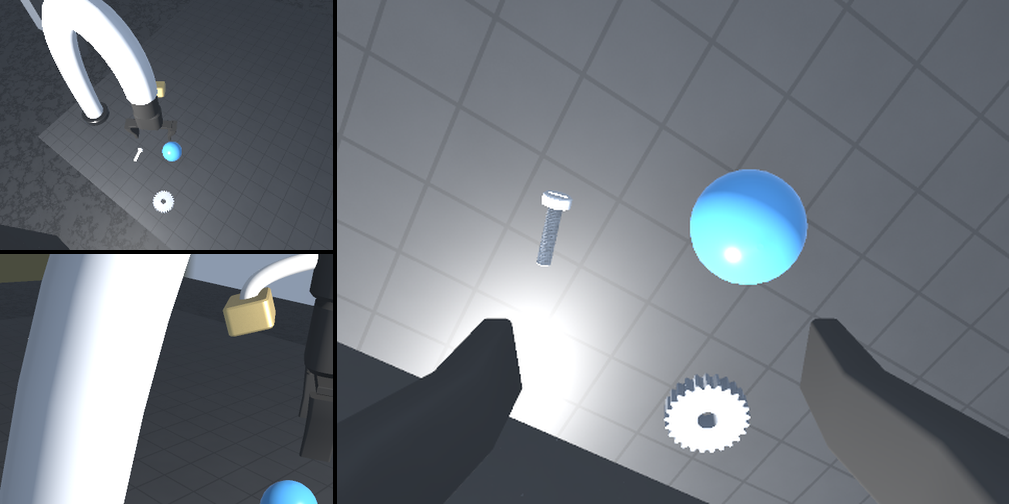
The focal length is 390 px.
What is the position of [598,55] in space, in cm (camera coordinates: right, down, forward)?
(-3.6, -9.6, 19.3)

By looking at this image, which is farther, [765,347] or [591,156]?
[765,347]

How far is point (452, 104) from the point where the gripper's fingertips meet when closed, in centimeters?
17.8

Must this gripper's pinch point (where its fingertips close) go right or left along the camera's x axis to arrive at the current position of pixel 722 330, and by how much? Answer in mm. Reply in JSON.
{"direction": "right", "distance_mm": 34}

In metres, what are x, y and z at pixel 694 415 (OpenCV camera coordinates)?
(0.014, 0.107, 0.258)

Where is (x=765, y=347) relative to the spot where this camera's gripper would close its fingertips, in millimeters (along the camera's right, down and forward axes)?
(63, 34, 152)

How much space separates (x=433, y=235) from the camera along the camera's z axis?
224 mm

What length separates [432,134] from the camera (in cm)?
20.4

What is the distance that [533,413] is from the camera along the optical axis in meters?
0.270

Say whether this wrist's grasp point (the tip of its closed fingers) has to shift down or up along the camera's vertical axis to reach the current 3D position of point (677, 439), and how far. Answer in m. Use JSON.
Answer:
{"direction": "down", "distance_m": 0.098}

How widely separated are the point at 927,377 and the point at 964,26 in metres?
0.210

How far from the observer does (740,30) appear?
0.625 ft

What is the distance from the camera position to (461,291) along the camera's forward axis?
0.776 ft

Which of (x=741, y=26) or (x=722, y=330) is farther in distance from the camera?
(x=722, y=330)

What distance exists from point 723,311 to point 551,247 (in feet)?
0.360

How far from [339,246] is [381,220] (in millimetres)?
32

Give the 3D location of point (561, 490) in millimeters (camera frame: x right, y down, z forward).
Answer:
(-164, 353, 583)

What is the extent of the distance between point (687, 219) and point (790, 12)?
4.45 inches

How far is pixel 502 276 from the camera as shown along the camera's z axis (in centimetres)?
23.3

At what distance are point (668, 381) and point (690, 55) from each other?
19.6 centimetres

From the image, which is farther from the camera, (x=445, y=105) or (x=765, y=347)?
(x=765, y=347)

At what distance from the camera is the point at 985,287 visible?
0.796ft

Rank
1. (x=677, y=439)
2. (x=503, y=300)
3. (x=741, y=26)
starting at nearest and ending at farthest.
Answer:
1. (x=741, y=26)
2. (x=503, y=300)
3. (x=677, y=439)

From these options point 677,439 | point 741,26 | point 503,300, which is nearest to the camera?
point 741,26

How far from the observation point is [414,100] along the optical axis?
0.651 ft

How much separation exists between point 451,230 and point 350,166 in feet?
0.191

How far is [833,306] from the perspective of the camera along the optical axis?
0.804ft
